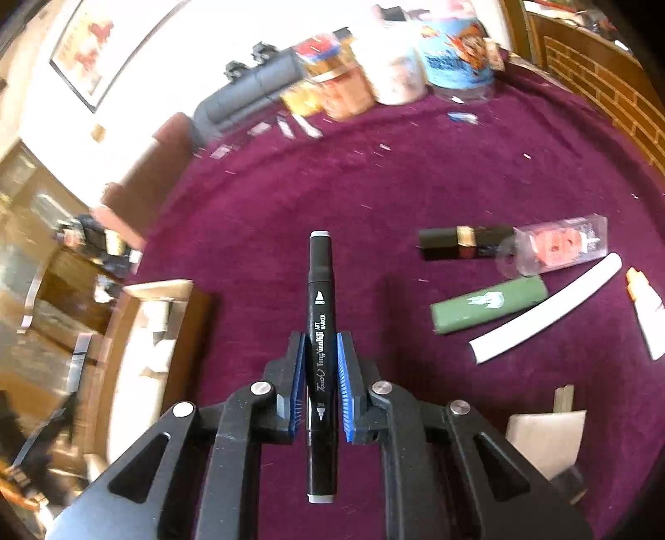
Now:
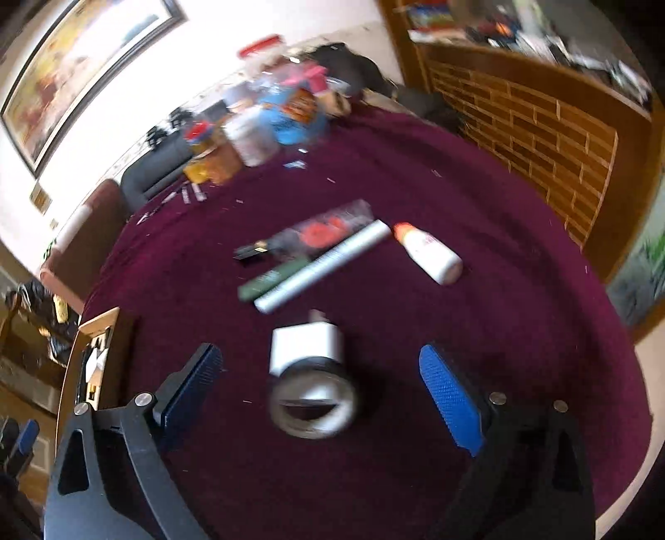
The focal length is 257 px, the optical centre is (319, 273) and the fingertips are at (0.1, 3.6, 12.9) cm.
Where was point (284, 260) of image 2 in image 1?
[511, 276]
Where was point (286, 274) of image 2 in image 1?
[516, 302]
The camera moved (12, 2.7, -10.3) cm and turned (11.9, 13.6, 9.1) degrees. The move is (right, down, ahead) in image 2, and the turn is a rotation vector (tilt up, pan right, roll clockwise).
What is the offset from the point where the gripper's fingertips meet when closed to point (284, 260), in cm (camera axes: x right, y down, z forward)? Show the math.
Same point in image 1: (511, 276)
Lens distortion: too large to triangulate
Depth by eye ≈ 26.1 cm
Right of the camera = (x - centre x) × depth / focal length = (284 - 319) × 26.1 / 257 = -3.6 cm
Down from the camera = (y - centre y) × depth / focal length = (260 - 273) × 26.1 / 257 = -1.3 cm
Offset = (right, down, depth) - fingertips = (-3.6, -1.3, 26.1) - (0.1, 3.6, 12.9) = (-3.7, -4.9, 13.2) cm
Between the fingers? no
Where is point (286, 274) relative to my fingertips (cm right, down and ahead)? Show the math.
Same point in image 1: (516, 302)
Lens distortion: too large to triangulate
Depth by eye ≈ 24.5 cm
Right of the camera = (x - centre x) × depth / focal length = (286 - 319) × 24.5 / 257 = -3.1 cm
Down from the camera = (y - centre y) × depth / focal length = (274 - 273) × 24.5 / 257 = 0.1 cm
Offset = (right, down, depth) - fingertips = (-3.1, 0.1, 24.5) - (0.1, 3.6, 12.9) = (-3.2, -3.5, 11.6) cm
Between the fingers? no
